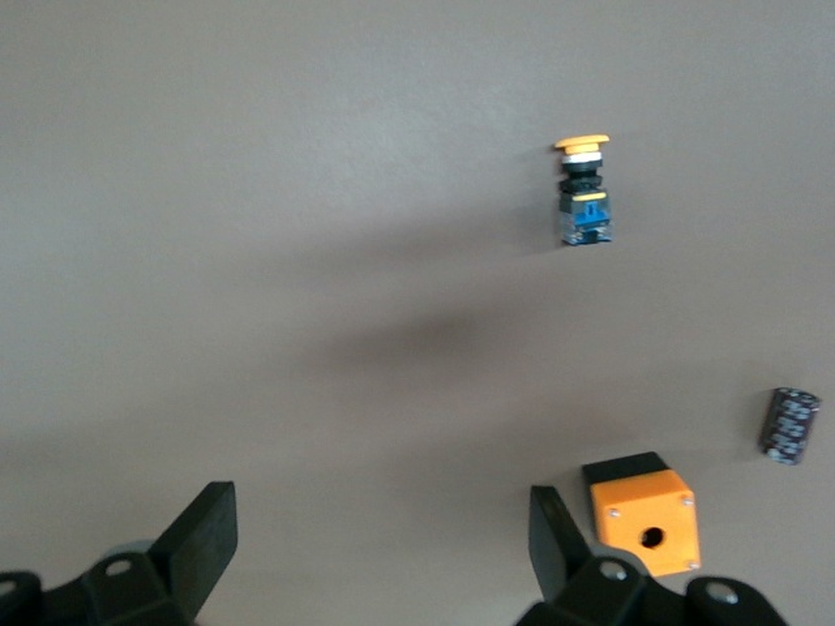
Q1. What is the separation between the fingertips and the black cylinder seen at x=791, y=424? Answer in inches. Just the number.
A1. 16.9

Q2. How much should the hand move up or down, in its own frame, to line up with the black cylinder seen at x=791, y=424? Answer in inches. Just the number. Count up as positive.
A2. -2.6

